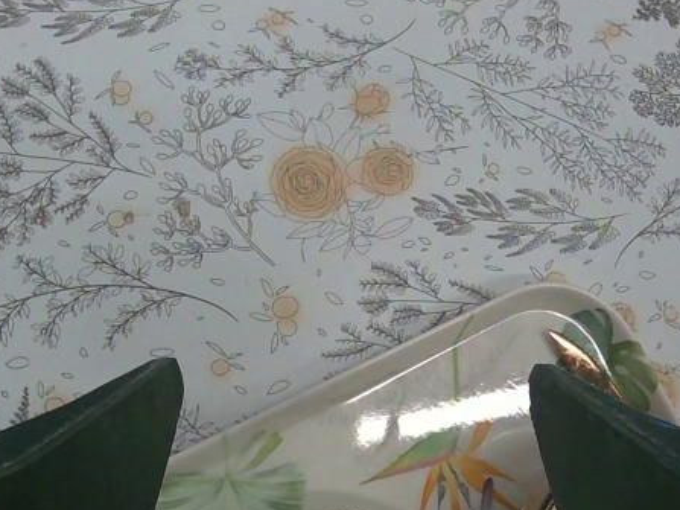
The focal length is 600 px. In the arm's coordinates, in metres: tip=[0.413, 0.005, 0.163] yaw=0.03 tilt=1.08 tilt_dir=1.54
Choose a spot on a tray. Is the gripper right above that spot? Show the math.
Tray: pixel (399, 439)
Where the gripper would land: (327, 399)
Offset right in the picture ≈ 0.036 m
Offset up in the picture ≈ -0.017 m
Picture right, in the arm's axes = (cos(yaw), sin(yaw)) = (cos(0.03), sin(0.03)) = (1.000, 0.030)
Picture up, in the arm's axes = (-sin(yaw), cos(yaw)) = (-0.030, 1.000)
Move = offset right × picture right + offset up × picture up = 0.036 × (1.000, 0.030) + (-0.017) × (-0.030, 1.000) = (0.037, -0.016) m
Target = tip + move = (0.413, 0.005) + (0.037, -0.016) = (0.450, -0.011) m
Length of the move = √(0.037² + (-0.016)²) = 0.040 m
Lined up (within 0.02 m)? 0.040 ≥ 0.02, so no
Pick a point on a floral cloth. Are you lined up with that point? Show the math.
Floral cloth: pixel (254, 157)
Where the gripper would land: (327, 399)
Offset right in the picture ≈ -0.038 m
Offset up in the picture ≈ 0.122 m
Picture right, in the arm's axes = (cos(yaw), sin(yaw)) = (cos(0.03), sin(0.03)) = (1.000, 0.030)
Picture up, in the arm's axes = (-sin(yaw), cos(yaw)) = (-0.030, 1.000)
Move = offset right × picture right + offset up × picture up = -0.038 × (1.000, 0.030) + 0.122 × (-0.030, 1.000) = (-0.042, 0.121) m
Target = tip + move = (0.413, 0.005) + (-0.042, 0.121) = (0.371, 0.126) m
Length of the move = √((-0.042)² + 0.121²) = 0.128 m
Lined up (within 0.02 m)? 0.128 ≥ 0.02, so no
